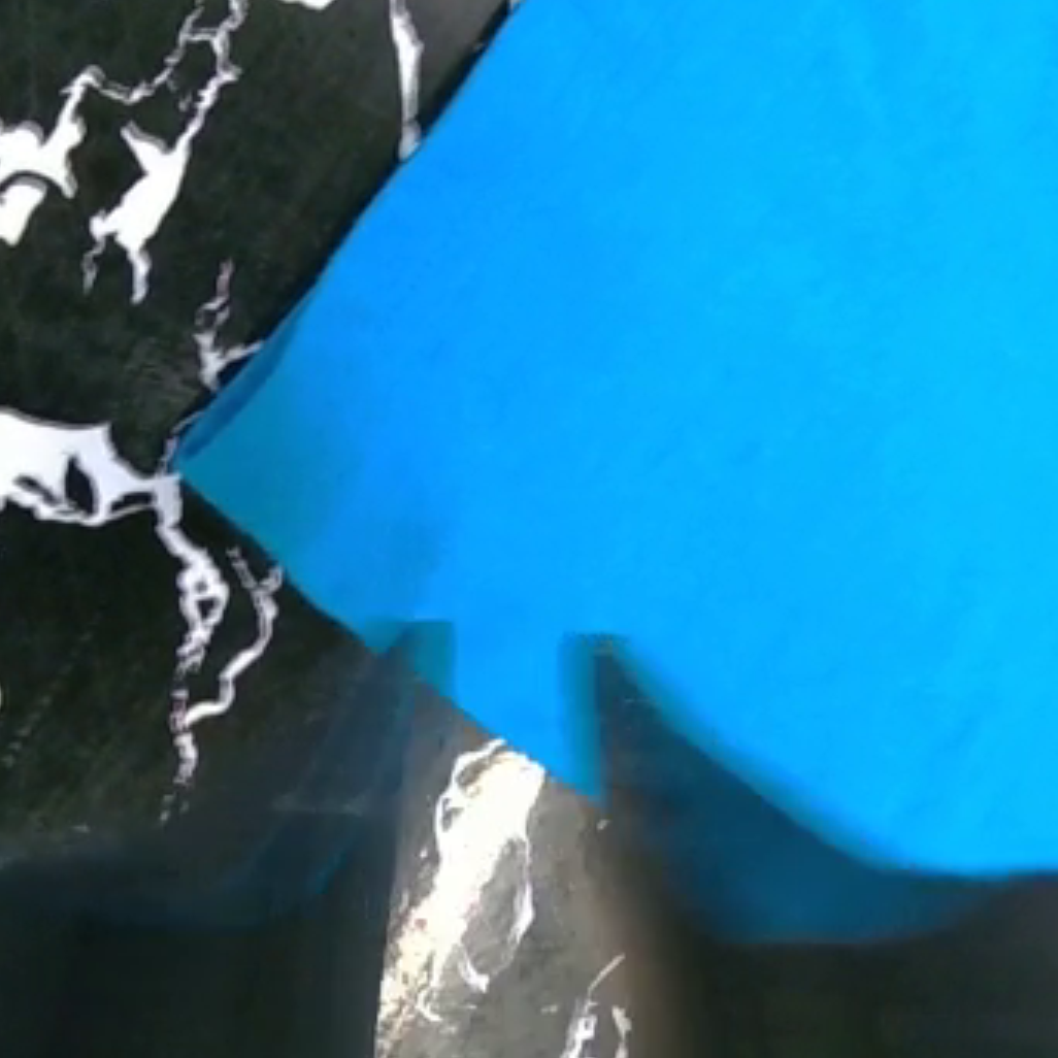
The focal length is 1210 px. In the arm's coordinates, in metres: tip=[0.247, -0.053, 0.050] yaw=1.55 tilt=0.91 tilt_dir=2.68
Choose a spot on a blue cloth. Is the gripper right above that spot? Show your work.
Blue cloth: pixel (929, 304)
Where the gripper would land: (376, 616)
Gap right in the image ≈ 0.113 m
Gap up in the image ≈ 0.054 m
Image right, in the arm's axes = (cos(yaw), sin(yaw)) = (cos(1.55), sin(1.55)) = (0.021, 1.000)
Image up, in the arm's axes = (-sin(yaw), cos(yaw)) = (-1.000, 0.021)
Move = gap right · image right + gap up · image up = 0.113 · (0.021, 1.000) + 0.054 · (-1.000, 0.021) = (-0.052, 0.114) m
New position = tip + move = (0.247, -0.053) + (-0.052, 0.114) = (0.195, 0.061) m
Length of the move = √((-0.052)² + 0.114²) = 0.125 m
Lined up (within 0.02 m)? 0.125 ≥ 0.02, so no
